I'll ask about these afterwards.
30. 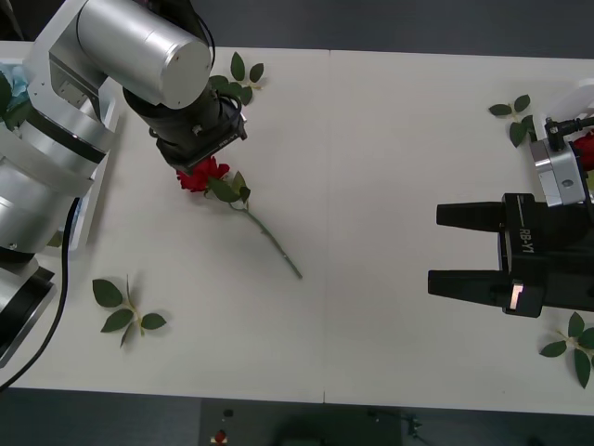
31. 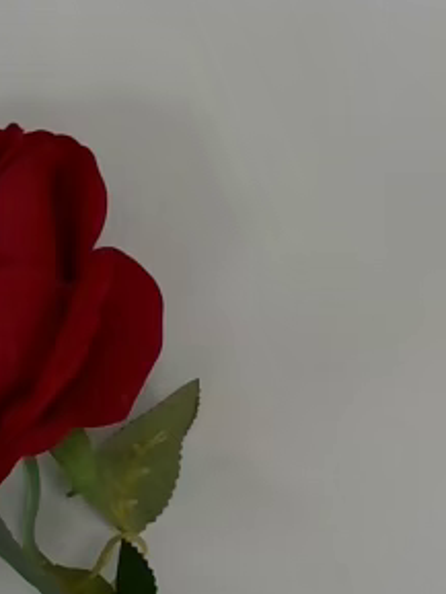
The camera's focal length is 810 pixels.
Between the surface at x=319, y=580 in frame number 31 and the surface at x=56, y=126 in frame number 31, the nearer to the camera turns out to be the surface at x=56, y=126 in frame number 31.
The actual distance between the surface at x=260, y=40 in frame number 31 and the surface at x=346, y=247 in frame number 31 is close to 64 millimeters.
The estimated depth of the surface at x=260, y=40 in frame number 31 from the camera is 229 millimeters.
